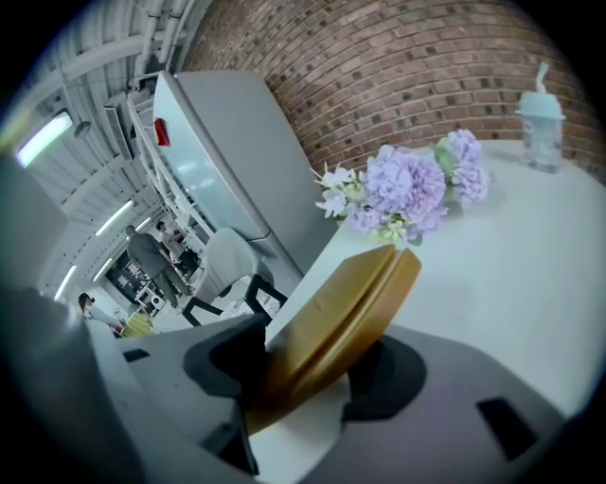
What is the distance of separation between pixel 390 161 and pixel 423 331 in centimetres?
13.9

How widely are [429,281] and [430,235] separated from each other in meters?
0.060

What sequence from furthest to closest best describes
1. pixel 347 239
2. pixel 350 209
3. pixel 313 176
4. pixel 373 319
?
pixel 313 176, pixel 347 239, pixel 350 209, pixel 373 319

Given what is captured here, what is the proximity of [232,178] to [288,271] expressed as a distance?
483 mm

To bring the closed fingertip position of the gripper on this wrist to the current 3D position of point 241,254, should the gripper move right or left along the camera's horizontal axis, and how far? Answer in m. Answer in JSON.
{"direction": "left", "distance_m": 0.291}

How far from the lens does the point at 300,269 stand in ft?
2.394

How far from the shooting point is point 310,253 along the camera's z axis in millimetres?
788

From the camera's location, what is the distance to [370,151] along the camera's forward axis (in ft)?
2.126

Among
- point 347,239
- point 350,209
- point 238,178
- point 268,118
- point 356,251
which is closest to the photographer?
point 350,209

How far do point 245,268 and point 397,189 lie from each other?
740mm

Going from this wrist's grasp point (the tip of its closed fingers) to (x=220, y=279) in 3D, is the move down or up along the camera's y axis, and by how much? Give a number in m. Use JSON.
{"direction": "down", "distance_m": 0.144}

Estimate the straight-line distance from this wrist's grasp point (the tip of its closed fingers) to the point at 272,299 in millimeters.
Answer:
572

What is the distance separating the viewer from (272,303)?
59.6 cm

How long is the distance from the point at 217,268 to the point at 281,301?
1.405 ft

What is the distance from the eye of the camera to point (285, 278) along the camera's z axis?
77.0 centimetres

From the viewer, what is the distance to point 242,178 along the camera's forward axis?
496mm

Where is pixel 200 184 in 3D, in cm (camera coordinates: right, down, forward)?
(-48.5, -27.8, 54.9)

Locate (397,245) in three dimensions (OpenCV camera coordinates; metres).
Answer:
(0.103, 0.001, 0.144)

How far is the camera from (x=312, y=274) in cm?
17.5

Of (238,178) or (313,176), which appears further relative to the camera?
(313,176)

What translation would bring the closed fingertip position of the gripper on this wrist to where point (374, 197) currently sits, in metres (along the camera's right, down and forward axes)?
(0.066, -0.093, 0.005)

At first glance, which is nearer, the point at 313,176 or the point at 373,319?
the point at 373,319

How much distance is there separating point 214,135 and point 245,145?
0.434 ft

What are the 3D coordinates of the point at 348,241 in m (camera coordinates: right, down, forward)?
(0.061, -0.004, 0.192)

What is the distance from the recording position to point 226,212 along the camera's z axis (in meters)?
0.589

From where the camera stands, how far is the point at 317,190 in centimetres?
86.4

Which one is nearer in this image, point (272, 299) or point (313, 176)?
point (272, 299)
